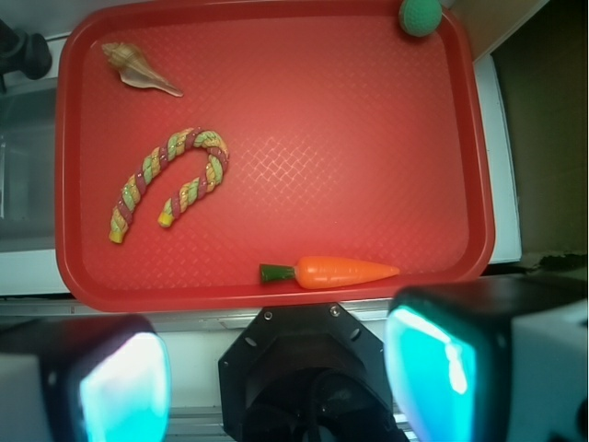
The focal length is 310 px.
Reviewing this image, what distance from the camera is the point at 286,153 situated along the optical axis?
27.7cm

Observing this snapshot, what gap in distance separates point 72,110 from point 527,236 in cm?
44.5

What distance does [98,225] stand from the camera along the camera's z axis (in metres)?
0.270

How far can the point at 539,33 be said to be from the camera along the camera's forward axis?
0.227 metres

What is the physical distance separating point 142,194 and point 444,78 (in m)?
0.306

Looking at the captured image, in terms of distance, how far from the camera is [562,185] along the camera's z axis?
23.0 centimetres

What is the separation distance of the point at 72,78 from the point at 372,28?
0.294m

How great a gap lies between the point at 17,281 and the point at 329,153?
1.053 feet

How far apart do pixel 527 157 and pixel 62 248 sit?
428 millimetres

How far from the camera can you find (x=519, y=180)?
27.5 cm

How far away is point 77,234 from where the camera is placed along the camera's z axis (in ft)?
0.873

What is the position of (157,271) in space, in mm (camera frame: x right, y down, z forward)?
(-109, 41, 269)

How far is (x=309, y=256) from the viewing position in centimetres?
27.1

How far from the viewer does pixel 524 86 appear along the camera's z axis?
257mm

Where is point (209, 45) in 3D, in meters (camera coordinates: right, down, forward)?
(-0.067, -0.172, 0.283)

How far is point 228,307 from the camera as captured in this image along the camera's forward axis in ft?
0.840

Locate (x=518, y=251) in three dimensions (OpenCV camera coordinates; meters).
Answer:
(0.229, 0.025, 0.276)

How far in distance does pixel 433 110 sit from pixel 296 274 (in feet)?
0.663
